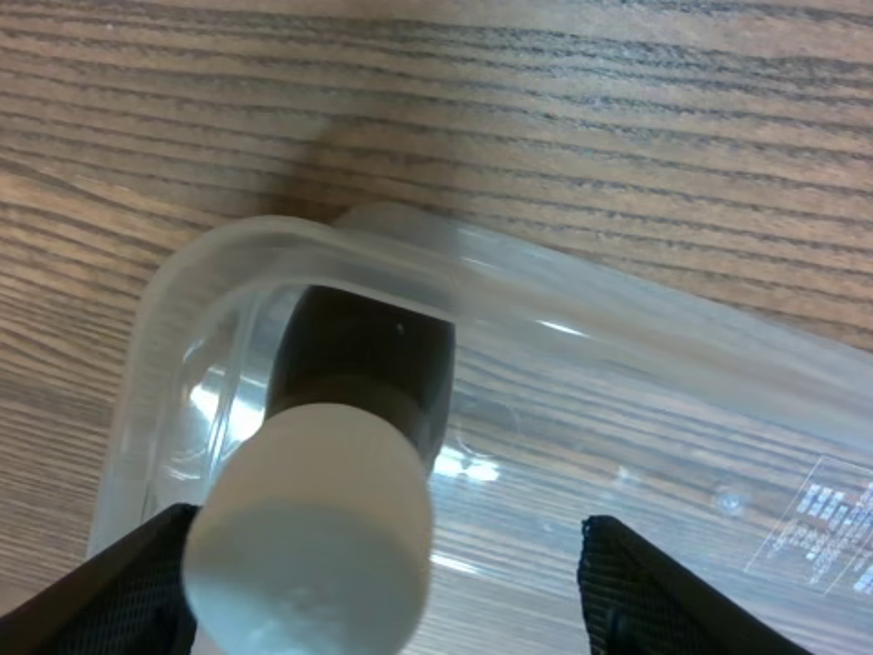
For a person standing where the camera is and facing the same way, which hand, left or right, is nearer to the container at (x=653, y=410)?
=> right
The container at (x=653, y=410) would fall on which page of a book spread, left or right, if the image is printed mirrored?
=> left
